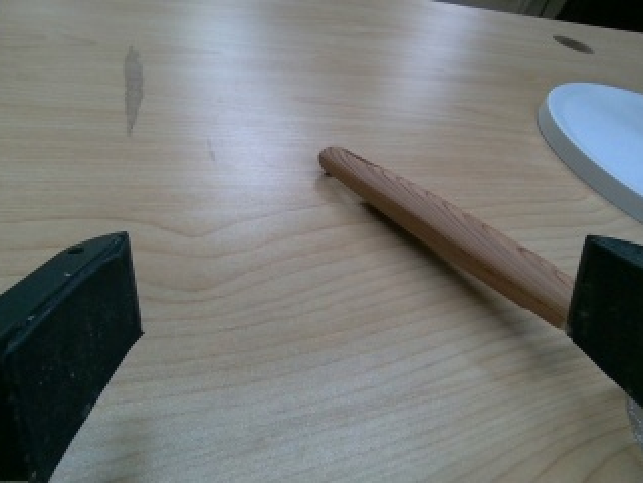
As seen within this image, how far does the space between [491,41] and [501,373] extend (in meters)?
0.39

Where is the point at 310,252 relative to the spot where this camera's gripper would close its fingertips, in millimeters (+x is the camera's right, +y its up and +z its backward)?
(-11, -2, -55)

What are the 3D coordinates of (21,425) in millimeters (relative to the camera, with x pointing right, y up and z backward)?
(-38, -24, -54)

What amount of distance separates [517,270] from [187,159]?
139mm

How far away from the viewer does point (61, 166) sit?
0.17 metres

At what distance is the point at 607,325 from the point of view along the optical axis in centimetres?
8.6

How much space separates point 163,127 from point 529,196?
0.19m

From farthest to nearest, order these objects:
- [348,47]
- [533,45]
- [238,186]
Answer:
1. [533,45]
2. [348,47]
3. [238,186]

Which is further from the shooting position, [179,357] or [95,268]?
[179,357]

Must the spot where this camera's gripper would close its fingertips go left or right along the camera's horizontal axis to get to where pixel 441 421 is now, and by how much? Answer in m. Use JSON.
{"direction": "right", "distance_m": 0.029}

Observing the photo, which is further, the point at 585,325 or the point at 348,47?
the point at 348,47

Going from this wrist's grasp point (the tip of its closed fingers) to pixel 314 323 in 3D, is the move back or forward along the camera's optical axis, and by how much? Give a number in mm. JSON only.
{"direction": "forward", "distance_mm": 32}

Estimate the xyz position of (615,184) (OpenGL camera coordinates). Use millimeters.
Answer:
(164, 32, -247)

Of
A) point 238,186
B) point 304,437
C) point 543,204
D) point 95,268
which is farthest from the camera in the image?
point 543,204

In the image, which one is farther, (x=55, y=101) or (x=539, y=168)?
(x=539, y=168)

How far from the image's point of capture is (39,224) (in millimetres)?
145

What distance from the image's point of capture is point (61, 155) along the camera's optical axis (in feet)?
0.56

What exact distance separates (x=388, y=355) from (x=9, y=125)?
17.9 cm

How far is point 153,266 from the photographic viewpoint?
144 mm

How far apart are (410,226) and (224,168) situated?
0.277 feet

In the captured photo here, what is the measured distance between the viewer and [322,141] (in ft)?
0.74

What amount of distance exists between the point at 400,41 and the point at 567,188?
19.5 centimetres

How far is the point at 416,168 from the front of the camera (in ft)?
0.75

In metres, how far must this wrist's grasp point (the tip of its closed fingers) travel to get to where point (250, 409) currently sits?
0.05

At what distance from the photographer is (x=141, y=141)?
190 mm

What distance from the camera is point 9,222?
143 millimetres

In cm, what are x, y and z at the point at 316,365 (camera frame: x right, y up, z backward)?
(-0.2, -3.8, -13.3)
